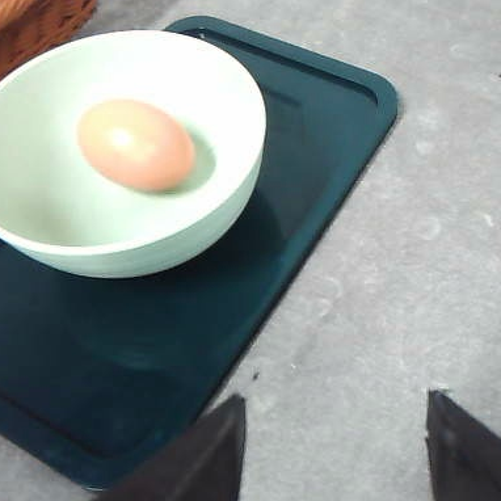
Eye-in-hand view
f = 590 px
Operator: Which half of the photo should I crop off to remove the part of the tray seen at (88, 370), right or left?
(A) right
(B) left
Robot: B
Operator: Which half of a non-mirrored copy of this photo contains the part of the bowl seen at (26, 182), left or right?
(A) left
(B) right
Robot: A
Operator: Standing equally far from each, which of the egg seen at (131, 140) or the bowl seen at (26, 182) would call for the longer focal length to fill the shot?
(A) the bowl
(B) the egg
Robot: B
